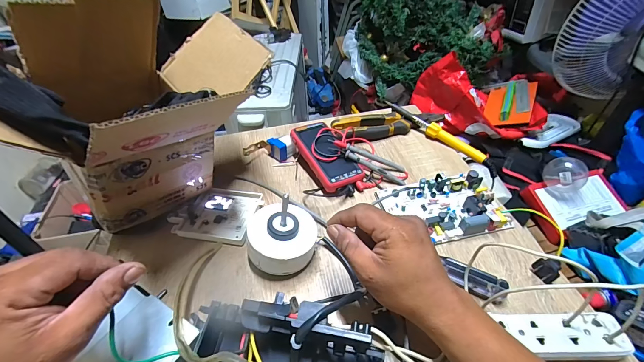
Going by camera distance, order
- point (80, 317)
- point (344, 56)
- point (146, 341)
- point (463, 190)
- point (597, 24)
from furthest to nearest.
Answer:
point (344, 56) > point (597, 24) > point (463, 190) > point (146, 341) > point (80, 317)

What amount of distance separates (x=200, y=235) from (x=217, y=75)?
23.0 cm

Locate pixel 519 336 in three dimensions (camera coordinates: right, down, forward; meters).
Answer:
(0.209, 0.164, 0.321)

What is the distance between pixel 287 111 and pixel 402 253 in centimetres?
91.6

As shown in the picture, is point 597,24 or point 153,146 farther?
point 597,24

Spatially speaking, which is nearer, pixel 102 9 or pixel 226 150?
pixel 102 9

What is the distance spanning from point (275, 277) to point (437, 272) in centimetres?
21.2

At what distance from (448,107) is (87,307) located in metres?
1.02

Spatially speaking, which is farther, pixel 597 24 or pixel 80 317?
pixel 597 24

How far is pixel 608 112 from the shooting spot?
0.86 meters

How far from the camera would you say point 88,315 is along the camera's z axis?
213 millimetres

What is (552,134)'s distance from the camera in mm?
940

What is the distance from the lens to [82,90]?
1.329 feet

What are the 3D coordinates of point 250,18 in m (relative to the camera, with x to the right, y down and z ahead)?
(-0.414, -0.946, 1.766)

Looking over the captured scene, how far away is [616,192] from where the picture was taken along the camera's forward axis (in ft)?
2.83

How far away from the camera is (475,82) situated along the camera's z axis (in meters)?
1.11

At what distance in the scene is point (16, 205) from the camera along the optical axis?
130.3 cm

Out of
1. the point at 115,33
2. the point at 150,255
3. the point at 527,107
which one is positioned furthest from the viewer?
the point at 527,107

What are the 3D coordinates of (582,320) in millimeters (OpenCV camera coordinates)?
(281, 150, 328)

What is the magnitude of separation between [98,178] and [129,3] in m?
0.20

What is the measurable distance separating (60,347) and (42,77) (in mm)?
315

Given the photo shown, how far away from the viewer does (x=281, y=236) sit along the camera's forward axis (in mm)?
377

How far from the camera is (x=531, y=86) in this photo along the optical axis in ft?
3.40
